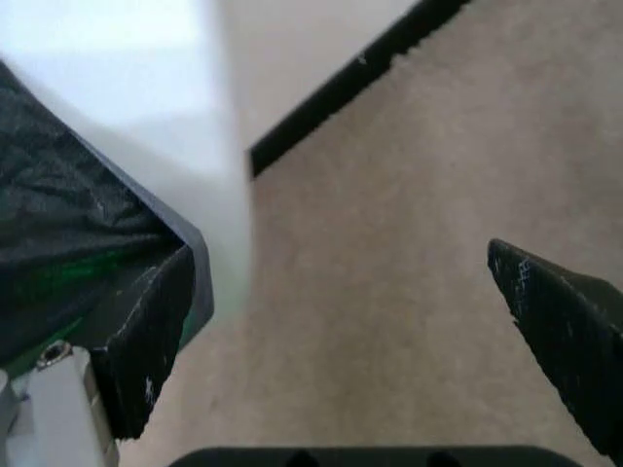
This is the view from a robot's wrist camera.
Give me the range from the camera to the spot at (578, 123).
36 centimeters.
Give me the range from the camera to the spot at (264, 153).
62 centimeters.
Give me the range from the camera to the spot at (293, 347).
49 centimeters.
